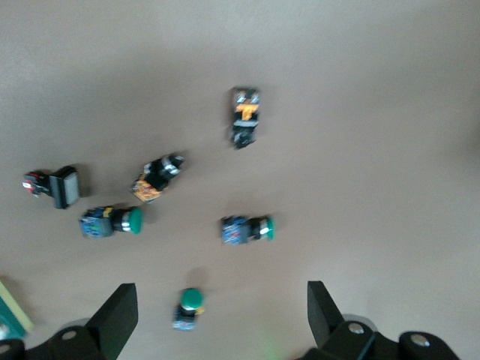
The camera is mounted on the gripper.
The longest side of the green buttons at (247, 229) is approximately 81 millimetres.
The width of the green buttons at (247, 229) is 39 millimetres.
